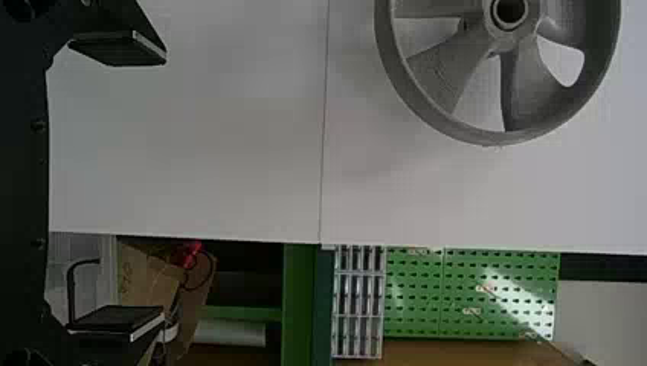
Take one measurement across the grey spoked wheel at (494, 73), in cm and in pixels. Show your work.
Physical span ≈ 25.7 cm
Edge pixels: (388, 73), (605, 73)
Span in pixels = 605 - 388 = 217 px
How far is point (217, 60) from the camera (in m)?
0.468
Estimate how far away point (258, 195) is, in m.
0.481
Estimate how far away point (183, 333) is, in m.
0.955
